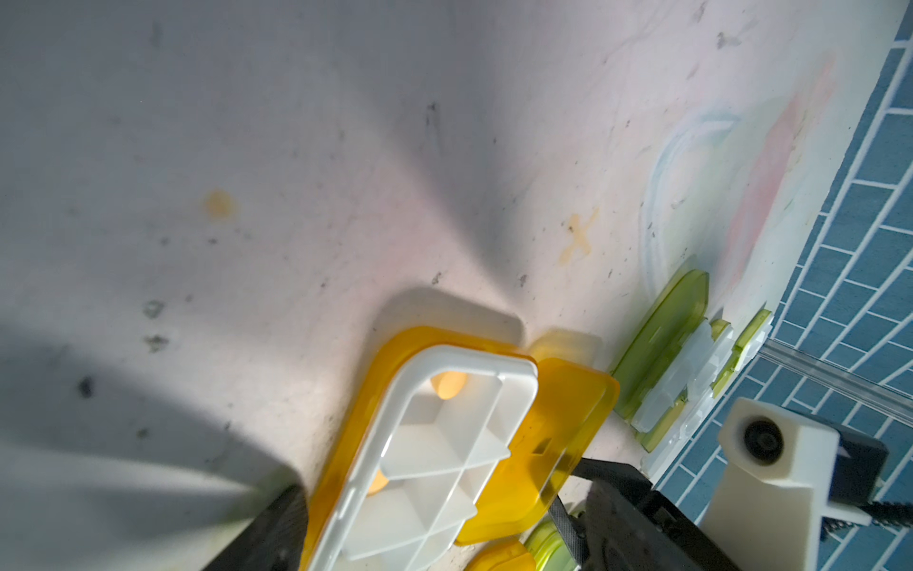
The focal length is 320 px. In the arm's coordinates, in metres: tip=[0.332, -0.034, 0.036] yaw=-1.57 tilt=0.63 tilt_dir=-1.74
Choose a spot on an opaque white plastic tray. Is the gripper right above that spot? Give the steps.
Opaque white plastic tray: pixel (435, 474)
Spot straight below the gripper: (439, 476)
Gap right in the picture ≈ -0.001 m
Gap up in the picture ≈ 0.002 m
Picture right, in the arm's axes = (cos(yaw), sin(yaw)) = (cos(-1.57), sin(-1.57)) = (0.001, -1.000)
Picture up, in the arm's axes = (-sin(yaw), cos(yaw)) = (1.000, 0.001)
Move = gap right * picture right + gap up * picture up = -0.001 * (0.001, -1.000) + 0.002 * (1.000, 0.001) = (0.002, 0.001) m
Goal = tip + move = (0.332, -0.034) + (0.002, 0.001) = (0.334, -0.033) m
Length of the move = sqrt(0.002^2 + 0.001^2) = 0.002 m
Lined up (within 0.02 m)? 0.002 < 0.02, so yes
